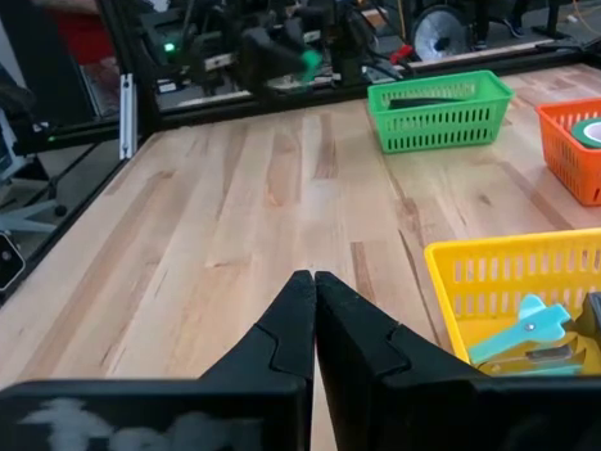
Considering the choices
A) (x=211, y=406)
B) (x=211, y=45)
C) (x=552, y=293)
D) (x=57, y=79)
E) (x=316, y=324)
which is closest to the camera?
(x=211, y=406)

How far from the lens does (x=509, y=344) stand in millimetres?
224

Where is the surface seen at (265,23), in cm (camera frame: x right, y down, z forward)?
(-4.0, -22.7, 46.7)

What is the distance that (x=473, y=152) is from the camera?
47.3 cm

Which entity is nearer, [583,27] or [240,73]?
[240,73]

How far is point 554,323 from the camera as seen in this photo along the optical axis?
0.704 feet

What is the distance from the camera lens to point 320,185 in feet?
1.53

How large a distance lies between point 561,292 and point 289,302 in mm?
236

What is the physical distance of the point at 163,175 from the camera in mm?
567

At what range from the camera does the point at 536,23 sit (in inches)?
155.49

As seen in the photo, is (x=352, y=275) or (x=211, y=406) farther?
(x=352, y=275)

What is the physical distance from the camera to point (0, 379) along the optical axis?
29.0cm

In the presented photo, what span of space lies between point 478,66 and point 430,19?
290.5 centimetres

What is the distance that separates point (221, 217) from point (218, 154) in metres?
0.18

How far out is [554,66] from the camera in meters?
0.68

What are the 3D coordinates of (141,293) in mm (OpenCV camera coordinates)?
(-136, 58, 351)

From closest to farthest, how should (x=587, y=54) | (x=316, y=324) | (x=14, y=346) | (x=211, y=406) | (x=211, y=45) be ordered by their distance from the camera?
(x=211, y=406) < (x=316, y=324) < (x=14, y=346) < (x=211, y=45) < (x=587, y=54)

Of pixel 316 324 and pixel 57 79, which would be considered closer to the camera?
pixel 316 324

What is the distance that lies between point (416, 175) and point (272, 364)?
0.42 metres

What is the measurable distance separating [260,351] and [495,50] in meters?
0.84

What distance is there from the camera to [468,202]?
390 mm

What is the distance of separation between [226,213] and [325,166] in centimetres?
13.8

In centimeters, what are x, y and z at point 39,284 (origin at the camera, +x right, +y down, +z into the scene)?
(-25.0, 5.6, 38.6)
